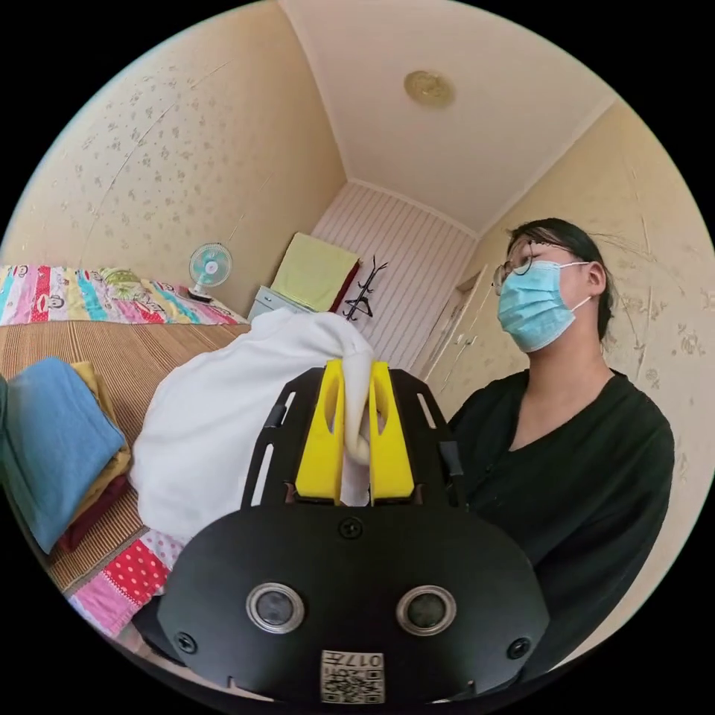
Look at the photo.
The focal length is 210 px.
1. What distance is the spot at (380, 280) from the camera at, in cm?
268.5
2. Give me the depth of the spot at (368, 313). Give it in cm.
274.9
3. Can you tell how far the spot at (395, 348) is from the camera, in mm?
2829
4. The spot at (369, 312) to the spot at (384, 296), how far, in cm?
30.2
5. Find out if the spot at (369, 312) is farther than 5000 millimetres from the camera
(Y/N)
N
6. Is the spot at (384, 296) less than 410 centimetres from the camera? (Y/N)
Y
